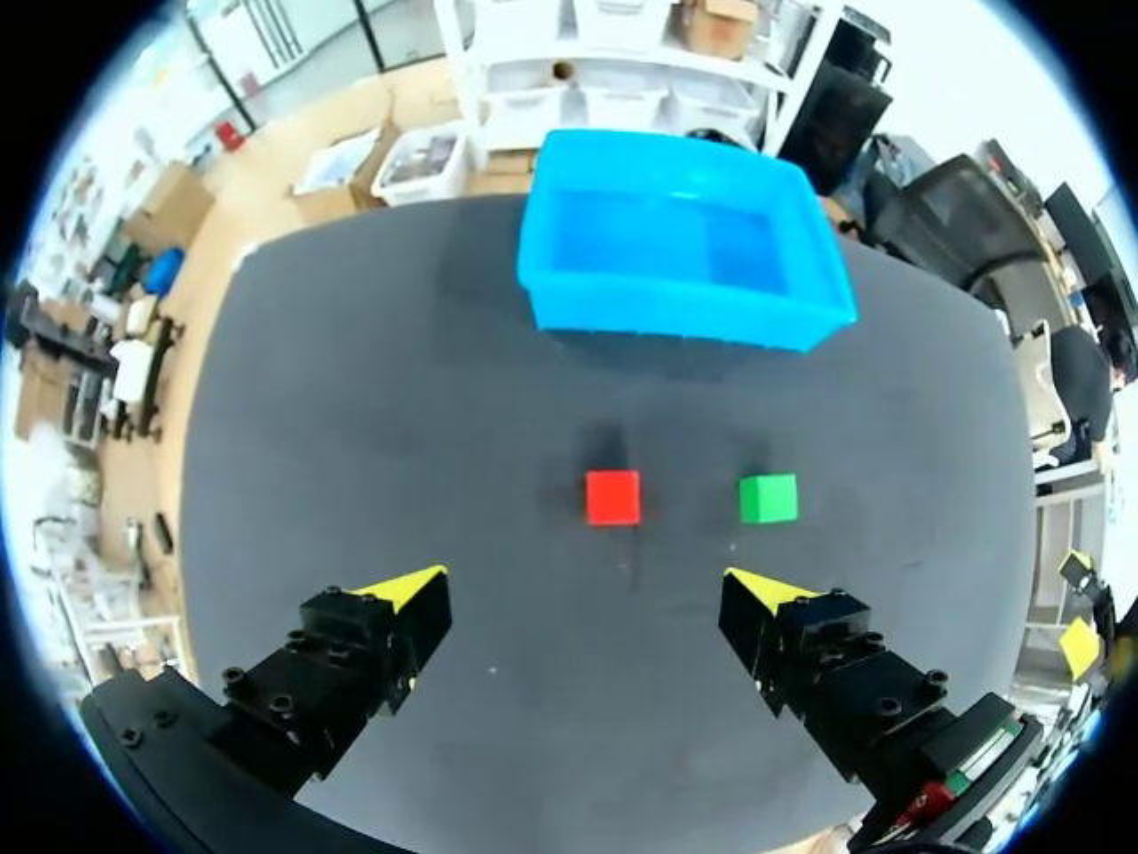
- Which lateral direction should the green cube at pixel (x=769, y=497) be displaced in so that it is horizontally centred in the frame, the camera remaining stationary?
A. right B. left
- B
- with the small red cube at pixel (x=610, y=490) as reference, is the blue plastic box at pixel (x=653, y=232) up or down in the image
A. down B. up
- B
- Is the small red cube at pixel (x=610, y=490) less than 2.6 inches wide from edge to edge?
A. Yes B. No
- A
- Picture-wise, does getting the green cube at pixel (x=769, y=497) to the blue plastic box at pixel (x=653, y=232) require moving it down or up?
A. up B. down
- A
